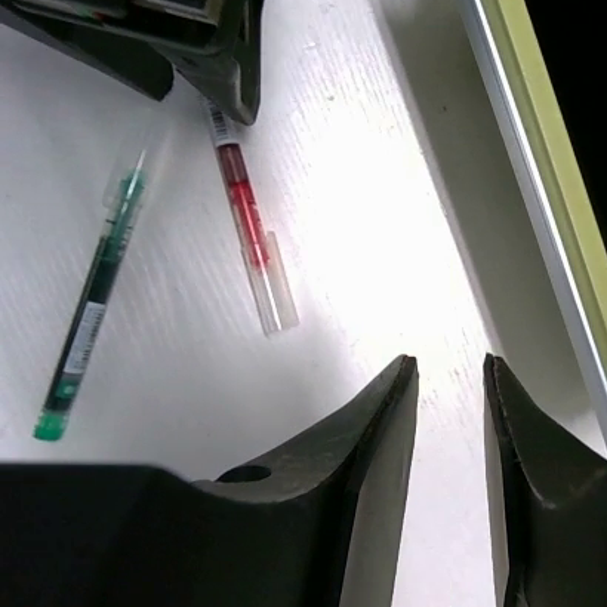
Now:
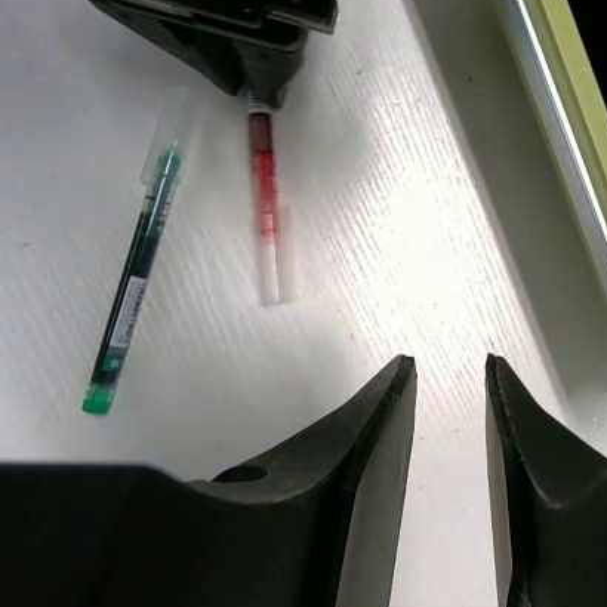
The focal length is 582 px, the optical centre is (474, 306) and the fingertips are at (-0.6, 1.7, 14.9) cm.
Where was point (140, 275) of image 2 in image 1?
[98, 301]
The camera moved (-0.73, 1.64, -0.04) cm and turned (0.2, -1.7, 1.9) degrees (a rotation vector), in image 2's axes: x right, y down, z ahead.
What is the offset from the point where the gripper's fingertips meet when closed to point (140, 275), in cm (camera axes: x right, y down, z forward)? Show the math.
In image 1: (98, 301)
Lens distortion: small
With the camera's turn undone = (98, 301) rotated by (-0.2, 1.7, -1.9) degrees = (122, 315)
Parallax in y = 315 - 275 = 40 px
Pixels from centre = 315 - 306 = 9 px
Depth = (focal length × move down - pixels from centre × move ahead) / parallax = (582 × 1.64 - 9 × (-0.04)) / 40 = (954.48 - (-0.36)) / 40 = 954.84 / 40 = 23.9 cm
Right of the camera ≈ -13.9 cm
Down from the camera ≈ -1.3 cm
From the fingertips = (right, down, depth) - fingertips = (-13.9, -1.3, 23.9) - (-0.6, 1.7, 14.9) = (-13.3, -3.0, 9.0) cm
Between the fingers? no
